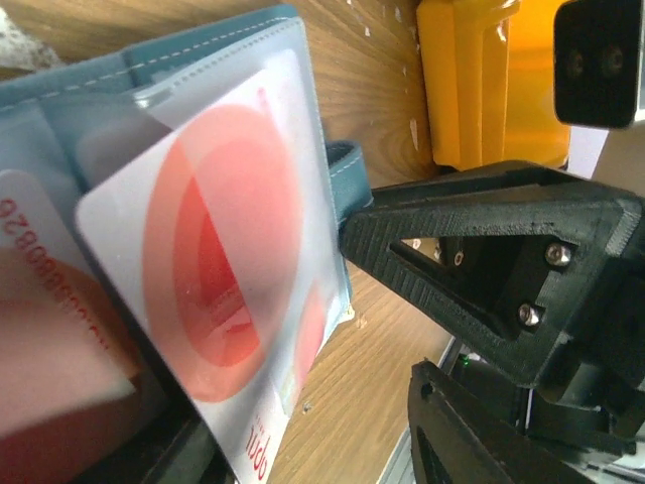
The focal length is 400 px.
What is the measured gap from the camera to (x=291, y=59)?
0.09 m

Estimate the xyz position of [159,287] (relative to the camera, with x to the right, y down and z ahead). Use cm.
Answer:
(-2.3, 0.6, 5.6)

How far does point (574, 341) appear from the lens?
0.388 ft

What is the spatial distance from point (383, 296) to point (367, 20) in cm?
12.9

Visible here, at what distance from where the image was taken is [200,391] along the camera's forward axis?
6.7 cm

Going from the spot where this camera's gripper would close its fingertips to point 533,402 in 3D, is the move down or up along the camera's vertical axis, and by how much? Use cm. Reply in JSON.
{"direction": "down", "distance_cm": 11.0}

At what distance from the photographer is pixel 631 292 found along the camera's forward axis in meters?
0.11

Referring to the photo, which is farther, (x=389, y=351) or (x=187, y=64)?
(x=389, y=351)

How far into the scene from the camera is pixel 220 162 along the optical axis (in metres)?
0.07

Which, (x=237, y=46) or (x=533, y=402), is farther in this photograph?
(x=533, y=402)

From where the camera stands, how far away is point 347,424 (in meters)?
0.18

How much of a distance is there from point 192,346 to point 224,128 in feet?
0.12

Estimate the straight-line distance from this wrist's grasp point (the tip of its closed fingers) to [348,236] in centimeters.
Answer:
4.8

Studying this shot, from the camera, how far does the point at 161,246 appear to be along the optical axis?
0.183ft

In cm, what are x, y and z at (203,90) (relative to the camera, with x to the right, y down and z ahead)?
(-1.9, -2.5, 6.4)

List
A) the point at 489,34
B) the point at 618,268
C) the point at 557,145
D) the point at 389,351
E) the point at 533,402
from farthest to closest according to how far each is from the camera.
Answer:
the point at 533,402, the point at 557,145, the point at 389,351, the point at 489,34, the point at 618,268

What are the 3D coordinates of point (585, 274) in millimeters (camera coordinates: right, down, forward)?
(74, 8, 110)

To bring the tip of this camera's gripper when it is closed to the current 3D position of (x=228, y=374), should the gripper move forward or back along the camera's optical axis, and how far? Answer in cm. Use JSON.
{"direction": "back", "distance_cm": 2.1}

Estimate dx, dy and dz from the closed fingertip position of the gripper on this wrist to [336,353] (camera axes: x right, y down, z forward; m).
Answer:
(0.005, 0.010, 0.068)

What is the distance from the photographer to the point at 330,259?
0.12 m

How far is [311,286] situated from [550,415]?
343 millimetres

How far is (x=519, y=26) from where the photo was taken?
30.3 cm

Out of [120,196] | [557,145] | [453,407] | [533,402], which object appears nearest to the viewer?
[120,196]

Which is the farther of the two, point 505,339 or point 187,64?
point 505,339

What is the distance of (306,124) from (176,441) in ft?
0.23

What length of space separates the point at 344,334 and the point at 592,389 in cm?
8.8

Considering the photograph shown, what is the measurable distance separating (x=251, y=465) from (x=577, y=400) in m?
0.10
